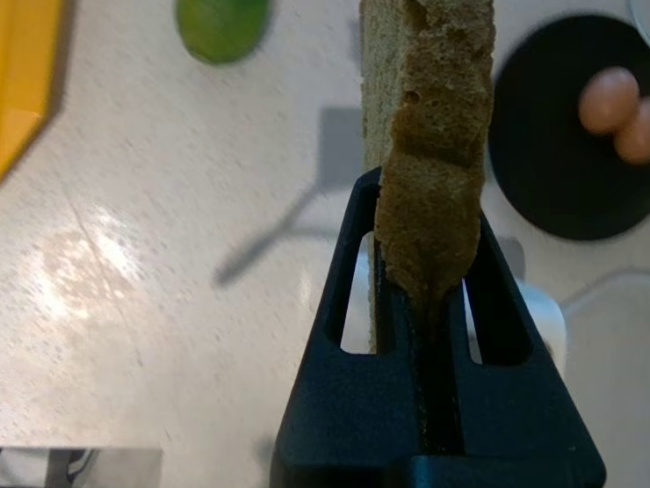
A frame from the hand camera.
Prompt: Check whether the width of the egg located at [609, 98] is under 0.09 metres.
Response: Yes

